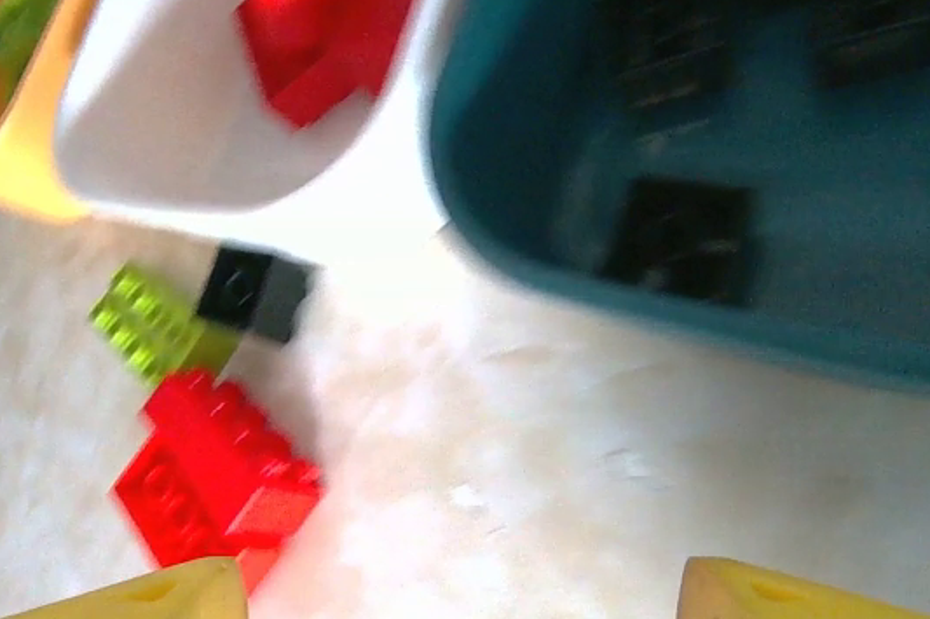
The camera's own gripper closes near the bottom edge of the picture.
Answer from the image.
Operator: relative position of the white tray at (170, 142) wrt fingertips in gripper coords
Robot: 12.2 cm to the left, 2.0 cm up, 22.8 cm forward
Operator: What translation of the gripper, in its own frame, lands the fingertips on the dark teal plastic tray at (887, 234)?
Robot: 10.7 cm to the right, 2.0 cm up, 9.6 cm forward
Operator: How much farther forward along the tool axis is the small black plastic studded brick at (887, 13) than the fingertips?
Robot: 11.7 cm
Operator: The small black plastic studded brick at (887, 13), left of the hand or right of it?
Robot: right
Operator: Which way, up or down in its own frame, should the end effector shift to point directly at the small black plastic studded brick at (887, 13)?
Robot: up
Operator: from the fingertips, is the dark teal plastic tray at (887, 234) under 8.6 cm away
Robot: no
